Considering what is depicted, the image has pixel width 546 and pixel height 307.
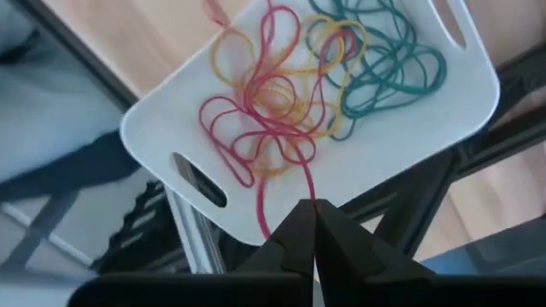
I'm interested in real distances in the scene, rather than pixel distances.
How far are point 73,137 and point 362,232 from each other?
1.985ft

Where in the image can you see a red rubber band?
(260, 207)

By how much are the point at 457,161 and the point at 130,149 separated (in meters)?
0.219

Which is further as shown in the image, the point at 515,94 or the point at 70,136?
the point at 70,136

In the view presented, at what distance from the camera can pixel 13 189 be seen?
68.4cm

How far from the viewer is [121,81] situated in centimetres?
26.0

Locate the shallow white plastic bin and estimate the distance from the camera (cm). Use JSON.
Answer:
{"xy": [398, 137], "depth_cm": 22.4}

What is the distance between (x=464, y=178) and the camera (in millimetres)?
299

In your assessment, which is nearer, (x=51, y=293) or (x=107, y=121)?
(x=107, y=121)

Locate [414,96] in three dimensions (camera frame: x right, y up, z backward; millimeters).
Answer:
(107, 43, -230)

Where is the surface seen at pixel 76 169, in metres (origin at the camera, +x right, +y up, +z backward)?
(-0.403, -0.033, -0.644)

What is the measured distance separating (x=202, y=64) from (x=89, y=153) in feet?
1.585

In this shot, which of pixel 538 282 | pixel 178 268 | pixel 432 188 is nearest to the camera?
pixel 538 282

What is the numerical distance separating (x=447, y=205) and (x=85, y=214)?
47.79 inches

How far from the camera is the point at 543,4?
21.4cm

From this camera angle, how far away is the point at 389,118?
243mm

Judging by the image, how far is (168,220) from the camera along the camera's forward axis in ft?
1.275

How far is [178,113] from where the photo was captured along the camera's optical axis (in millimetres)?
258

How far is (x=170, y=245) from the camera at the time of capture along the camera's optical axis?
35.6cm
